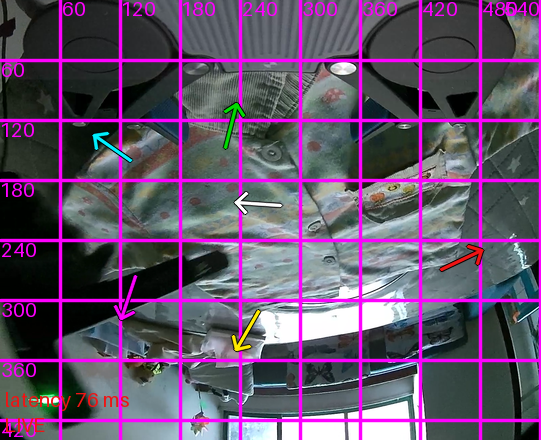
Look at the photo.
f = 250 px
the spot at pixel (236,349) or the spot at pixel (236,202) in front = spot at pixel (236,202)
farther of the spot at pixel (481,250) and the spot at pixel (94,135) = spot at pixel (481,250)
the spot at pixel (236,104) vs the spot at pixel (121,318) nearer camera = spot at pixel (236,104)
